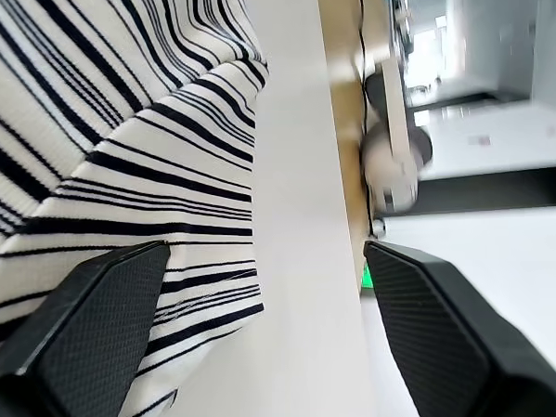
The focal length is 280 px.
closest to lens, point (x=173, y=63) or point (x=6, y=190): point (x=6, y=190)
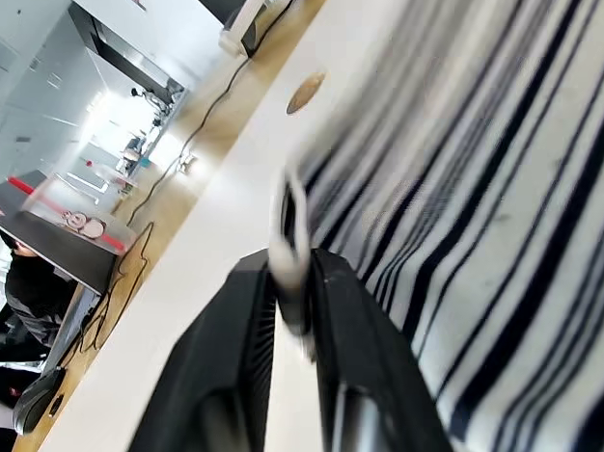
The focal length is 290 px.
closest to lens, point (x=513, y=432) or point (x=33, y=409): point (x=513, y=432)
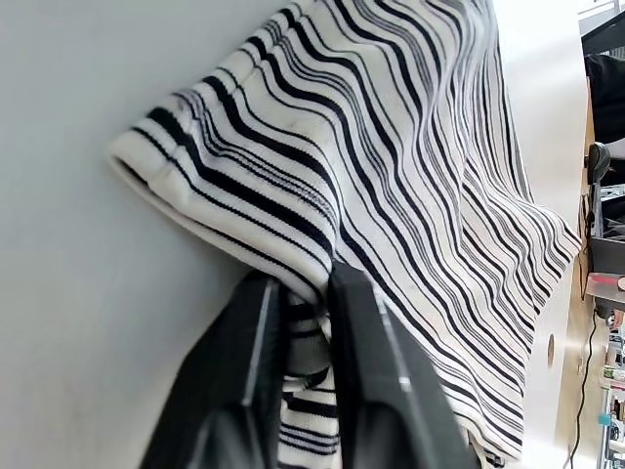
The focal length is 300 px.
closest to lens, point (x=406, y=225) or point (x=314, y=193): point (x=314, y=193)
